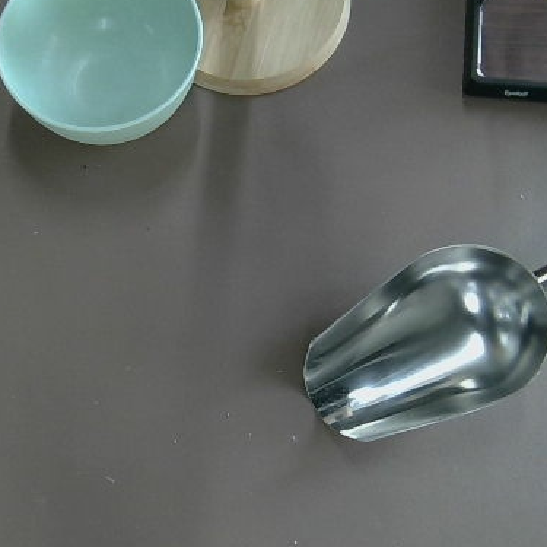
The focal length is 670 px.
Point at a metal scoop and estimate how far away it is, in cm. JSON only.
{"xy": [447, 339], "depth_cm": 40.9}
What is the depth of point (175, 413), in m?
0.433
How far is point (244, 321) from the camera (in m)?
0.445
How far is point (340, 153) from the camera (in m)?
0.470
